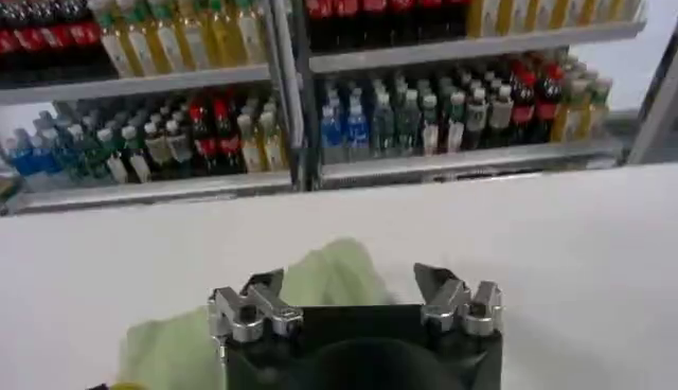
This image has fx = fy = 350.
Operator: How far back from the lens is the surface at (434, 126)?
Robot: It's 105.4 cm away.
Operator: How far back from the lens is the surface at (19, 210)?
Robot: It's 110.7 cm away.
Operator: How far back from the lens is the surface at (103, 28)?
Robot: It's 89.7 cm away.
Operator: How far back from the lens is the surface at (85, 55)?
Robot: It's 94.3 cm away.
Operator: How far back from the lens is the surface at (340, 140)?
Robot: It's 106.7 cm away.
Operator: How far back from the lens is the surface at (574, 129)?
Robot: It's 106.1 cm away.
